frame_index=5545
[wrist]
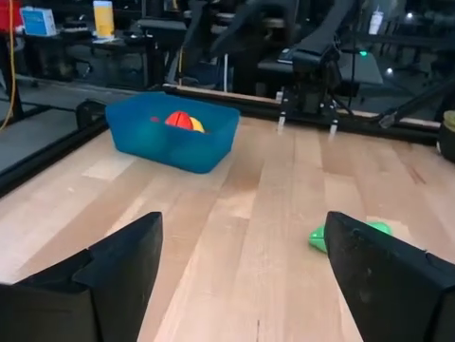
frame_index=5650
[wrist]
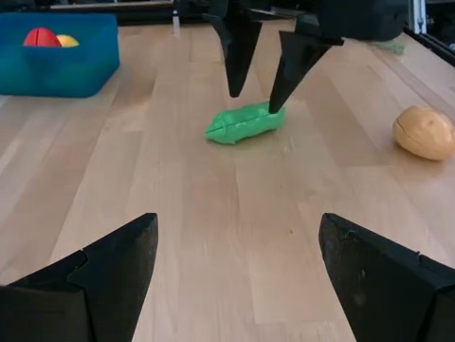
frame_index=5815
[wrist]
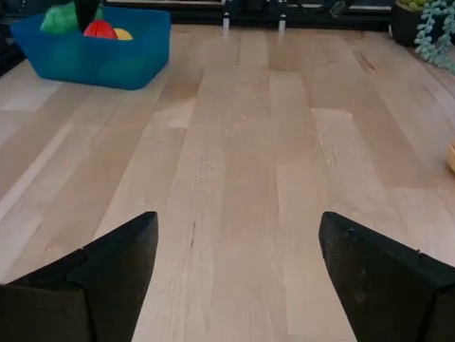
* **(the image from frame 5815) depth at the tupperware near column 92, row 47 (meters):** 0.363
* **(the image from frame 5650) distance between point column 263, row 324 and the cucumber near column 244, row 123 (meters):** 0.180
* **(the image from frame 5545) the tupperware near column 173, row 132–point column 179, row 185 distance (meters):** 0.074
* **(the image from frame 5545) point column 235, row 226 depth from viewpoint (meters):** 0.346
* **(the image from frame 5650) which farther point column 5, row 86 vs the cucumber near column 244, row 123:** point column 5, row 86
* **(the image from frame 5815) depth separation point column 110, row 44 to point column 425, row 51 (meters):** 0.134
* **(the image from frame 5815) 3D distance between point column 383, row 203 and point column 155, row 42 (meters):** 0.325
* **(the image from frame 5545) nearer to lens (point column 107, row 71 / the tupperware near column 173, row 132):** tupperware near column 173, row 132
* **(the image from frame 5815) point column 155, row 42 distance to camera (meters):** 0.395
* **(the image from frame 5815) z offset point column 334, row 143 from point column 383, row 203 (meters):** 0.063
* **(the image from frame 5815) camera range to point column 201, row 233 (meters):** 0.230
